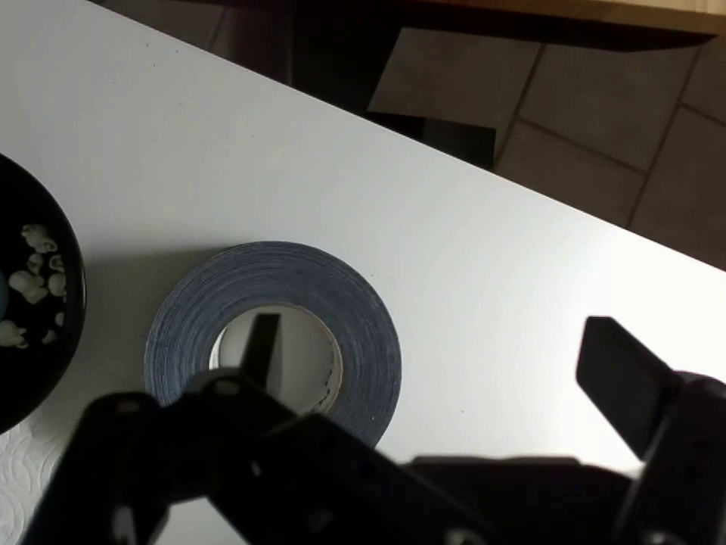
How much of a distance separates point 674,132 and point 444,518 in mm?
1368

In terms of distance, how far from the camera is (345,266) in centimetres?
34.5

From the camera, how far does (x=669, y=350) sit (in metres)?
0.41

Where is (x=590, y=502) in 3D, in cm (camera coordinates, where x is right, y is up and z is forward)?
(3.5, -3.6, 8.9)

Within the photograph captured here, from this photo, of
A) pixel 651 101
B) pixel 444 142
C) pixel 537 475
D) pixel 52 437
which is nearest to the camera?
pixel 537 475

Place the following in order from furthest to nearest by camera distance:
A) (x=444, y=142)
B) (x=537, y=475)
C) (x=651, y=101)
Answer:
(x=651, y=101) > (x=444, y=142) > (x=537, y=475)

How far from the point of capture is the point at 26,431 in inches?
14.08

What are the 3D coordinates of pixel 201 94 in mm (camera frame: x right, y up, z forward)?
(-111, 121, 373)

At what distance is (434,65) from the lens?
1182 millimetres

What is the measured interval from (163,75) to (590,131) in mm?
1059

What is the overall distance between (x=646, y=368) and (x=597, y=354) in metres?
0.02

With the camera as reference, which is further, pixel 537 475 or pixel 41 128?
pixel 41 128

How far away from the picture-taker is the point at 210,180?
1.223 feet

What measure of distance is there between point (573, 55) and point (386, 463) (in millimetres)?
1303

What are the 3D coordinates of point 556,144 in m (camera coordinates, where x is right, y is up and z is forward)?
(0.407, 0.270, 1.210)

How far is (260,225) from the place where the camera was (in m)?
0.38

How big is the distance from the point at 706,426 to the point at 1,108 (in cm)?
42.1

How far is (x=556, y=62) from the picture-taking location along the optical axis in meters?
1.21

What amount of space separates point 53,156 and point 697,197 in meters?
1.27

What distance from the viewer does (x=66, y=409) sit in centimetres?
36.2

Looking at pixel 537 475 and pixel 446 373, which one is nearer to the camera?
pixel 537 475

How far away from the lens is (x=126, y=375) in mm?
366

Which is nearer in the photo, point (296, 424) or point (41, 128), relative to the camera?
point (296, 424)
